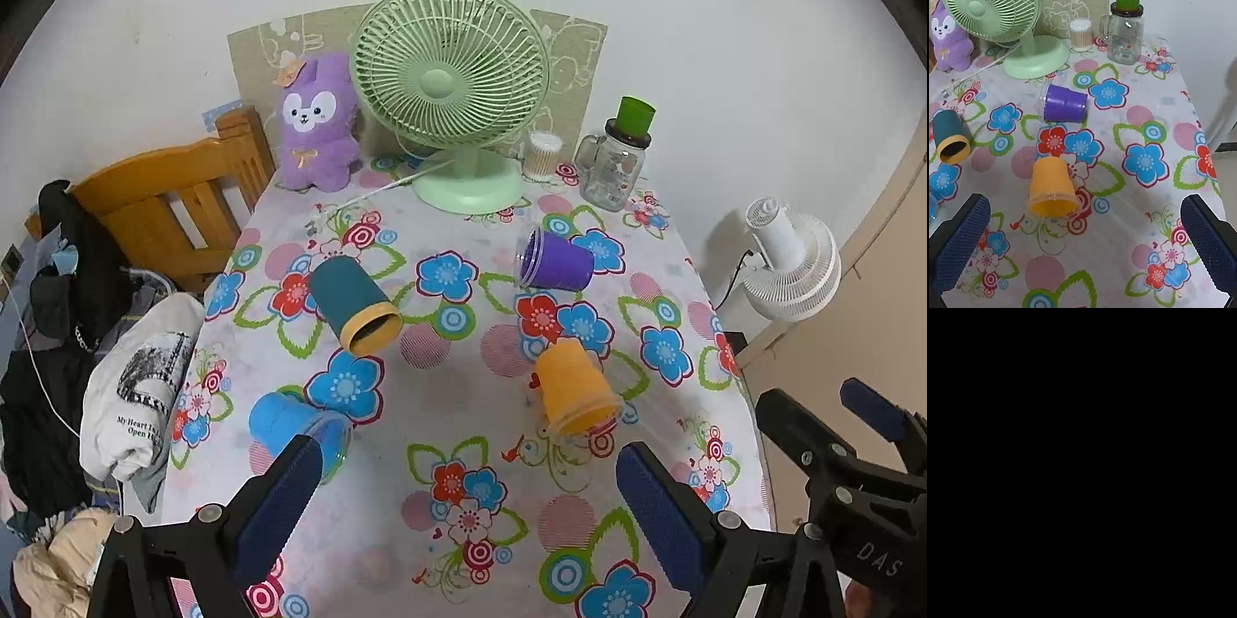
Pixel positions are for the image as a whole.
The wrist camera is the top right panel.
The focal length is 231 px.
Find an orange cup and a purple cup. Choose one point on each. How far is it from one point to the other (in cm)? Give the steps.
Orange cup: at (1051, 187), depth ≈ 29.0 cm
Purple cup: at (1066, 104), depth ≈ 39.7 cm
Offset in the image plane ≈ 12.0 cm
Depth offset = 39.7 - 29.0 = 10.7 cm
Total distance = sqrt(offset in the image plane^2 + depth offset^2) = sqrt(12.0^2 + 10.7^2) = 16.1 cm
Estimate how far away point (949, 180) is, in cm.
37.5
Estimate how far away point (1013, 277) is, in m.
0.275
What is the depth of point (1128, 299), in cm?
25.0
